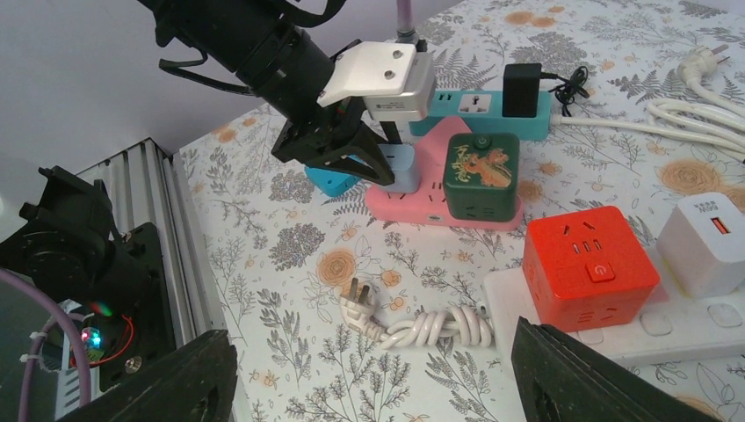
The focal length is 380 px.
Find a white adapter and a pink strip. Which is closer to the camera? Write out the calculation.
White adapter: pixel (707, 242), depth ≈ 22.7 cm
Pink strip: pixel (413, 207), depth ≈ 36.0 cm
Comparison: 22.7 < 36.0
Closer: white adapter
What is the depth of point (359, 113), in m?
0.283
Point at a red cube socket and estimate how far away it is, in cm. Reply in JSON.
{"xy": [590, 264], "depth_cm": 22.5}
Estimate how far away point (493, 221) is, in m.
0.335
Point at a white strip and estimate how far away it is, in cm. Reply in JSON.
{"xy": [650, 330], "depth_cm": 24.9}
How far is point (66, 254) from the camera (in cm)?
29.9
